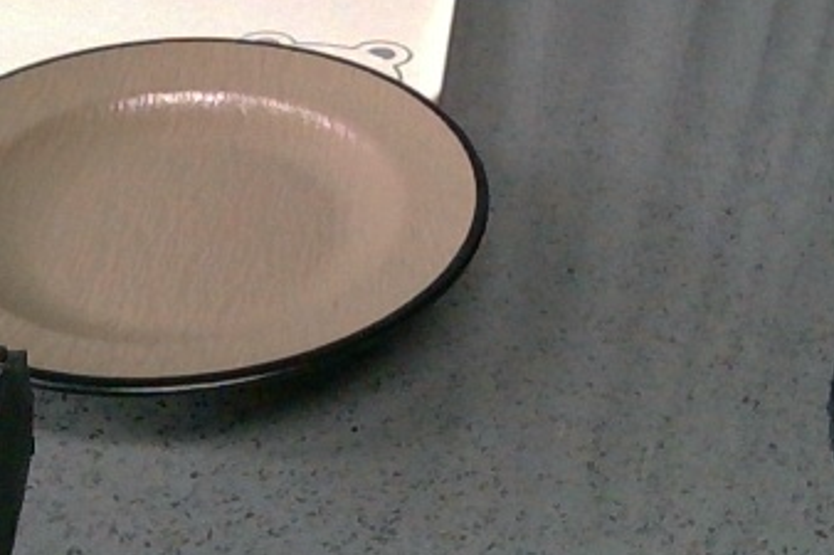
The separation between the fingertips and the grey-beige plate at (173,213) measures 0.29 m.
